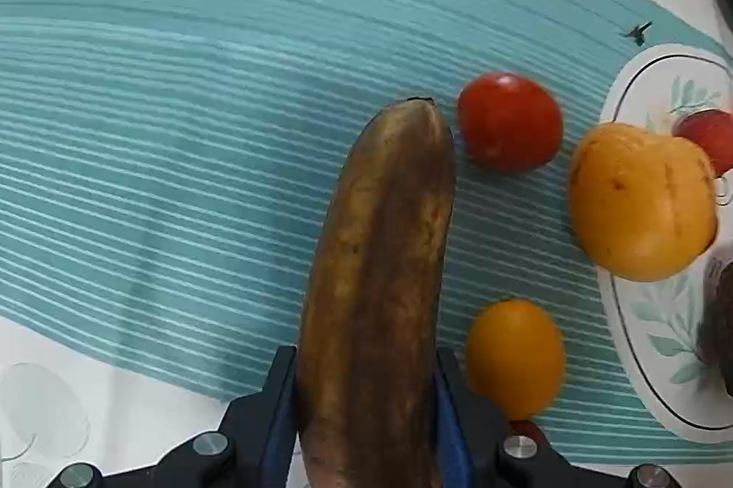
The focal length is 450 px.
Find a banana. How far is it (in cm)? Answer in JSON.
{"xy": [378, 337], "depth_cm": 9.6}
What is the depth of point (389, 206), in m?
0.103
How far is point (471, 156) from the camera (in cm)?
14.0
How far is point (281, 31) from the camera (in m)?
0.148
